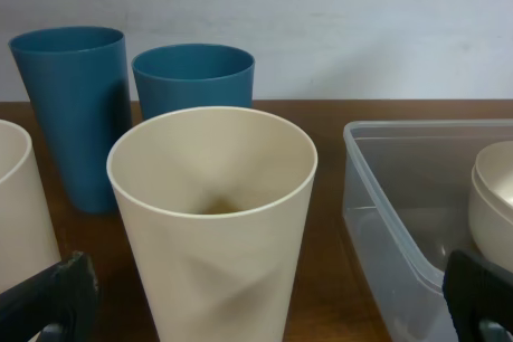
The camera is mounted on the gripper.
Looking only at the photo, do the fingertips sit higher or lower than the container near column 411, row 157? lower
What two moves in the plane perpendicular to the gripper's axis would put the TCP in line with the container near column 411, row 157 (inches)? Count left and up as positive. [-5.3, -3.9]
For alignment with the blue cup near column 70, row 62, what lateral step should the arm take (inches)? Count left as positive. +6.2
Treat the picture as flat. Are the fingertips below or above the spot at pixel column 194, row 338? above
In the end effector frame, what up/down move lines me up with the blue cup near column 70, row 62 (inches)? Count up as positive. +0.2
